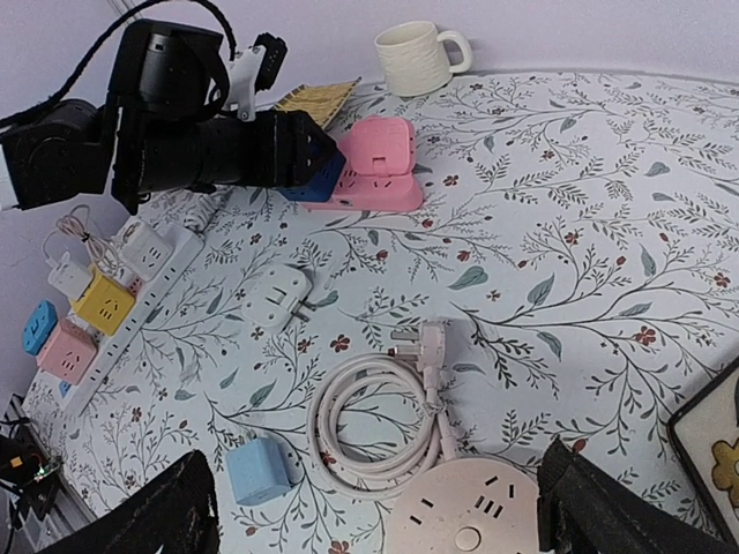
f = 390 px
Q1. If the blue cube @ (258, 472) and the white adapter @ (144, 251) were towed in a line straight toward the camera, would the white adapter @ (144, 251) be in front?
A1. No

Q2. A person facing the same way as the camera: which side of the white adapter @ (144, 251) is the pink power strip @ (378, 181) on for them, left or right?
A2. Right

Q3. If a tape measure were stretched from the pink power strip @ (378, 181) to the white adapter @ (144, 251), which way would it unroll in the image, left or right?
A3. Left

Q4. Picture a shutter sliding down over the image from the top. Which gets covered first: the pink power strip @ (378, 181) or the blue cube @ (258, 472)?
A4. The pink power strip

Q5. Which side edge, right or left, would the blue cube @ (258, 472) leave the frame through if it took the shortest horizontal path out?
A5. Left

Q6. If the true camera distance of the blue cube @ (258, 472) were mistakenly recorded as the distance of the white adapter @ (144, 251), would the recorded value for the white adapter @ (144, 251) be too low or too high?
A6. Too low

